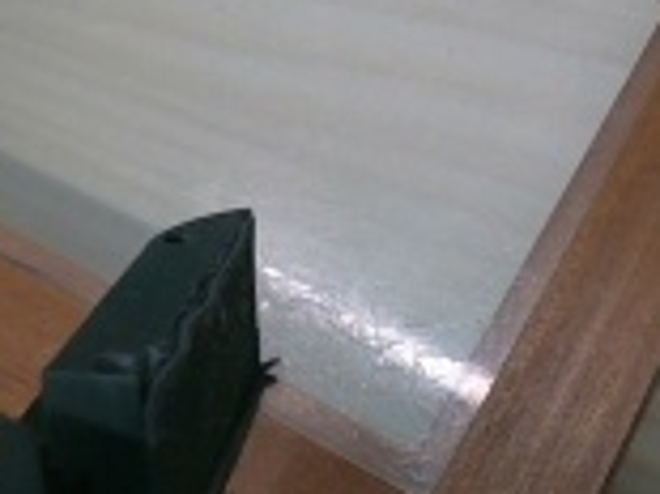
- So how far away from us is the surface at (x=240, y=198) in this picture?
- 19.0 cm
- What is the range offset of the surface at (x=287, y=95) behind the surface at (x=121, y=334)?
- 11.8 cm
- Give the depth of the surface at (x=40, y=19) relative to the camera.
- 22.7 cm
- the camera and the surface at (x=108, y=474) more than 10 cm apart?
- no
- How far does the surface at (x=427, y=253) lie from the point of view of this shot?
- 17.2 cm
